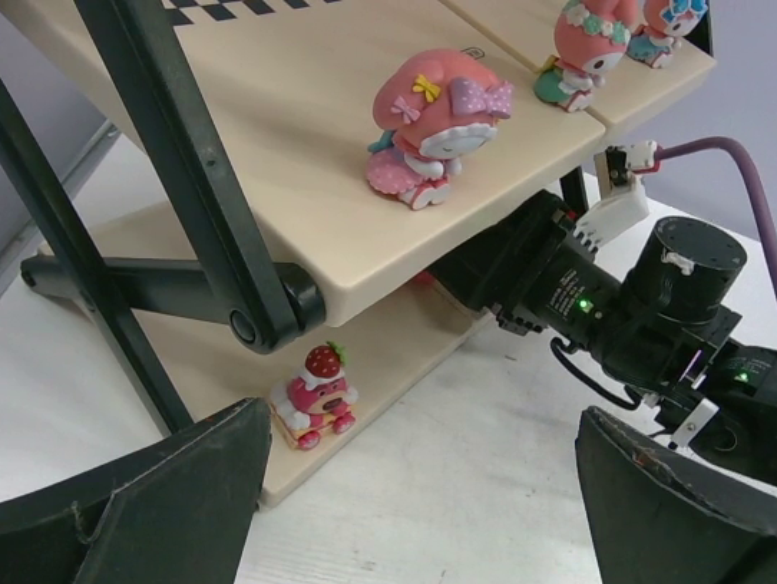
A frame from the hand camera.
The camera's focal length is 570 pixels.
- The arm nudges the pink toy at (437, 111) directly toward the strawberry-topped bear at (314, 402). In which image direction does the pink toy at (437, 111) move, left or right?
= left
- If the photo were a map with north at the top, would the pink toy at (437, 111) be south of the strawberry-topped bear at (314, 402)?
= no
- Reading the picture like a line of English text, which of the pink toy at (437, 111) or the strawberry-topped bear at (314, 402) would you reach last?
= the pink toy
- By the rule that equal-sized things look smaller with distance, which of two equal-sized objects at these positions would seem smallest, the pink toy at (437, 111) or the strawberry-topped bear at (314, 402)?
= the strawberry-topped bear
